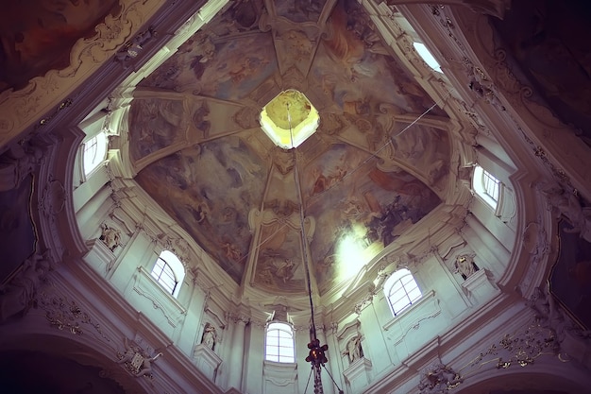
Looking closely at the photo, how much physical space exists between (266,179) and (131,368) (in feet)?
33.9

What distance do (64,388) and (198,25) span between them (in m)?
8.53

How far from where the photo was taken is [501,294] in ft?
38.4

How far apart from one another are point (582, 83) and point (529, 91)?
0.80 metres

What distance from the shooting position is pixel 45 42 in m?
8.57

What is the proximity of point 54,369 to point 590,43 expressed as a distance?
1035cm

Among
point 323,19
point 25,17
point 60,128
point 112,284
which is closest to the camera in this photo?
point 25,17

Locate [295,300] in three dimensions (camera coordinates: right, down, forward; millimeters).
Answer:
(-14, 3135, 16859)

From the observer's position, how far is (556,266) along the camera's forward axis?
10352 mm

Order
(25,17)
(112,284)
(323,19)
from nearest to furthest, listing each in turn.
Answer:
(25,17)
(112,284)
(323,19)

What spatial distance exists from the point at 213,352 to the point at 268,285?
4.38 metres

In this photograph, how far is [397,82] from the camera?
54.5 ft

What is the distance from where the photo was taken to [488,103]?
1040 cm

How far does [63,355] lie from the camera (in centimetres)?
1011

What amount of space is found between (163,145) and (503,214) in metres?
10.1

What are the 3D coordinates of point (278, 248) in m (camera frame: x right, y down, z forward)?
(-0.55, 1.71, 18.70)

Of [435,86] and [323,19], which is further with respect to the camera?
[323,19]

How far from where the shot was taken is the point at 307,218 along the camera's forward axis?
62.7 feet

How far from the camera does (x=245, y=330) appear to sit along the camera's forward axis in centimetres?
1528

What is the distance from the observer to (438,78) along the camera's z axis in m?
13.1

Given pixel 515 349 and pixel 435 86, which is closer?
pixel 515 349

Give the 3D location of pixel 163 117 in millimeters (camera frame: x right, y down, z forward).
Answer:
(-4017, -2419, 17031)
